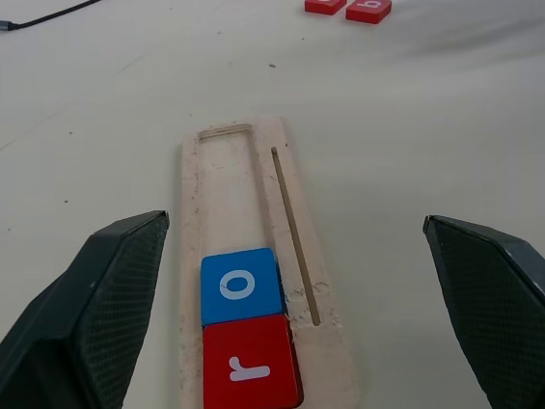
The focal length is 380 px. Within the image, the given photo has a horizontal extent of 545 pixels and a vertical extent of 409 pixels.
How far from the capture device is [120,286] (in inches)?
2.80

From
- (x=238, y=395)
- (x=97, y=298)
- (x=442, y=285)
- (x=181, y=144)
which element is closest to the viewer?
(x=97, y=298)

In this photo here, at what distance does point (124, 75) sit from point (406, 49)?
23.6 centimetres

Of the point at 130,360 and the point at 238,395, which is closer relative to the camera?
the point at 130,360

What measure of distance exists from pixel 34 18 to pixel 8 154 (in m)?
0.282

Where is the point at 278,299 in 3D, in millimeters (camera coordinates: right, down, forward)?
(2, 37, 149)

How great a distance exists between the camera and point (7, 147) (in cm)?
27.1

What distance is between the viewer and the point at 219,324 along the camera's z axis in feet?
0.475

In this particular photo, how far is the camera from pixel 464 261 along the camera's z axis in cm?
8.5

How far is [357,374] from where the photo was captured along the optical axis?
14.0 cm

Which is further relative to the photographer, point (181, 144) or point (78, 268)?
point (181, 144)

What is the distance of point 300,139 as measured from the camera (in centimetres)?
24.1

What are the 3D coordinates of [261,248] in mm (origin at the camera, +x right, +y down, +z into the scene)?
(-5, 19, 169)

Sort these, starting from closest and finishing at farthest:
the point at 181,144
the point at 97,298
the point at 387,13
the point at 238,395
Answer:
the point at 97,298
the point at 238,395
the point at 181,144
the point at 387,13

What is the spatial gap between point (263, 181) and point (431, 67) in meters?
0.169

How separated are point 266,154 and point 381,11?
0.203 m

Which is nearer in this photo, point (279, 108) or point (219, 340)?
point (219, 340)

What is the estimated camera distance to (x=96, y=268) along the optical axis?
67 millimetres

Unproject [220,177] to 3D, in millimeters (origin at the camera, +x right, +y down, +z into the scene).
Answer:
(-30, -15, 218)

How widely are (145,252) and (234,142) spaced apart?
0.524 feet

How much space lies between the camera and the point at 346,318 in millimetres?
159

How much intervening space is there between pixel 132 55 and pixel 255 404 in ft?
1.085

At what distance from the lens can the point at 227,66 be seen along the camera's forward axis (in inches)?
12.49
